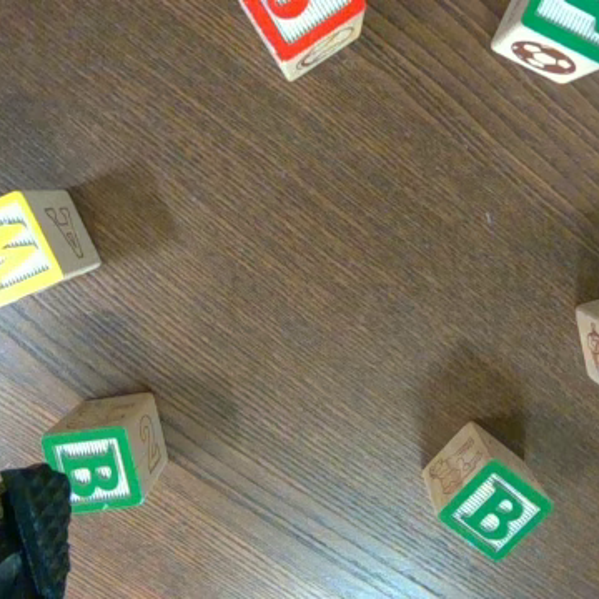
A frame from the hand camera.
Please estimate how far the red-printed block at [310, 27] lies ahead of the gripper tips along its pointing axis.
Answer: About 10.4 cm, forward only.
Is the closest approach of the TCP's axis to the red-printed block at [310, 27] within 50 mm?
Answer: No.
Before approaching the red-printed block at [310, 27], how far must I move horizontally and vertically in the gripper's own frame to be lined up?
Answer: Shift 0.7 cm to the left and 7.5 cm up.
